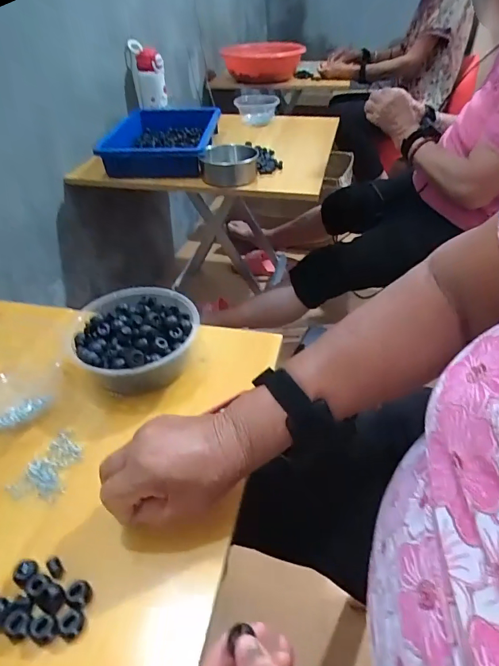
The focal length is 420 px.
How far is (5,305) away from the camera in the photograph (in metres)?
0.576

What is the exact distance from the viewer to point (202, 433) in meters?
0.332

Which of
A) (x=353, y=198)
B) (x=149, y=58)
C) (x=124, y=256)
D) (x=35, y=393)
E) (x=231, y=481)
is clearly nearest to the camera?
(x=231, y=481)

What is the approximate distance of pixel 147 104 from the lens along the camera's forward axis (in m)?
1.160

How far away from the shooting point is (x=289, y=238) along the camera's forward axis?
5.066 ft

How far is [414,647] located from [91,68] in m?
1.302

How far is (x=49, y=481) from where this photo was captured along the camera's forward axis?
1.265ft

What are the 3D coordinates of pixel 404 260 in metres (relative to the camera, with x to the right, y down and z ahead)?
(0.402, -0.187, 1.099)

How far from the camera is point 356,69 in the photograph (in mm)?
1789

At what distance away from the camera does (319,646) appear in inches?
27.11

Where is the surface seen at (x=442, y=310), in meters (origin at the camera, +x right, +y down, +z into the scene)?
(0.144, -0.017, 0.317)

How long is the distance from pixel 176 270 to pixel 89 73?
0.714 meters

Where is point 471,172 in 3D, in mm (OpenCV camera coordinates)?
(443, -321, 847)

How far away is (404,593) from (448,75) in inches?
78.34

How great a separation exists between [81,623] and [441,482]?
0.872 feet

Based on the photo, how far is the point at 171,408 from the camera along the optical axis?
0.446 metres

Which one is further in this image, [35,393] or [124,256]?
[124,256]

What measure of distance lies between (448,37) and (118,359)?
1.865 metres

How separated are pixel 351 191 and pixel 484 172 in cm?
49.0

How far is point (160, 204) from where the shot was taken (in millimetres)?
1530

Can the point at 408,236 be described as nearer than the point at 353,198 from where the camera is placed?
Yes

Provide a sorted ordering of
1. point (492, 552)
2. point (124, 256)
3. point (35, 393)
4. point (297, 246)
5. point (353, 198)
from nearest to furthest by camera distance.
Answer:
point (492, 552)
point (35, 393)
point (353, 198)
point (124, 256)
point (297, 246)
